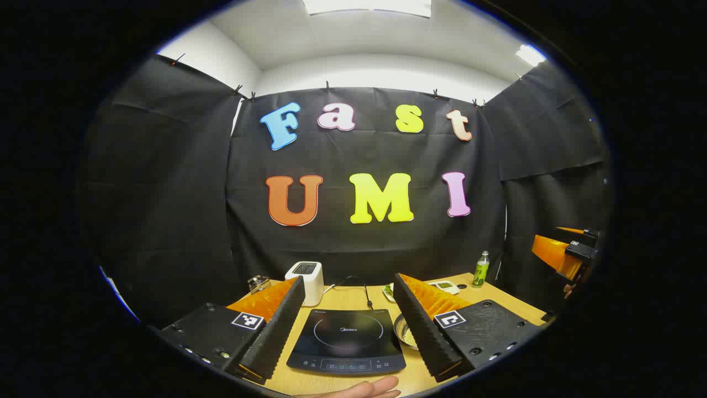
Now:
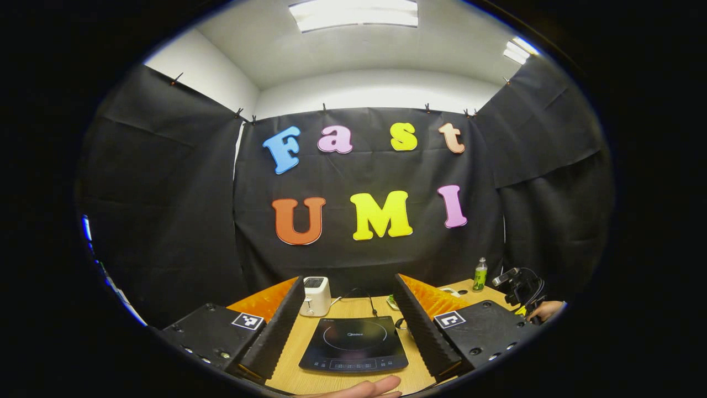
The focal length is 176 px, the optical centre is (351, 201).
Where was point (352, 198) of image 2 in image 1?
[352, 177]
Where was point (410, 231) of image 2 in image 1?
[411, 217]
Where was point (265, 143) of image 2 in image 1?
[262, 119]
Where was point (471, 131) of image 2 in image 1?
[479, 120]
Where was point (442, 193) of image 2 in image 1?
[447, 180]
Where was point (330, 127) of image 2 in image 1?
[332, 105]
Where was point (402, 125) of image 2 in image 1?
[409, 107]
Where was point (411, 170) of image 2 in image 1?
[415, 153]
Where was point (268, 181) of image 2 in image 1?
[264, 157]
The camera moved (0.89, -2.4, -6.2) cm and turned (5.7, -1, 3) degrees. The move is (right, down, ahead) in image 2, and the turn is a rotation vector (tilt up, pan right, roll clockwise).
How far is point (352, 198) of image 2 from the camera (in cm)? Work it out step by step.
Same point in image 1: (352, 177)
Lens distortion: small
With the camera's turn undone = (352, 177) rotated by (-5.7, 1, -3) degrees = (354, 195)
Disparity in y = 195 − 198 = -3 px, too small to triangulate
Estimated depth ≈ 98.5 cm
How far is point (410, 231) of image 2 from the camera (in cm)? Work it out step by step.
Same point in image 1: (411, 217)
Lens distortion: small
With the camera's turn undone = (411, 217) rotated by (-5.7, 1, -3) degrees = (417, 232)
Disparity in x = 417 − 410 = 7 px, too small to triangulate
Estimated depth ≈ 94.0 cm
